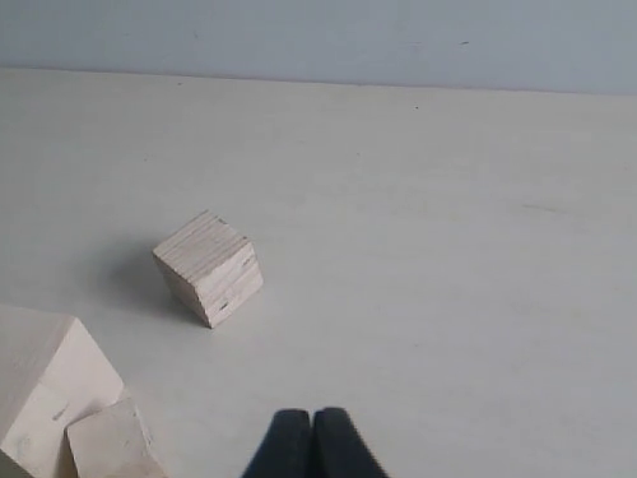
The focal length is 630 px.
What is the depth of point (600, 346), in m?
0.393
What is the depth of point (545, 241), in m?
0.449
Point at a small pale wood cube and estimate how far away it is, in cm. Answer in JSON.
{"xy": [208, 261], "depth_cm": 40.9}
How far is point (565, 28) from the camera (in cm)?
50.9
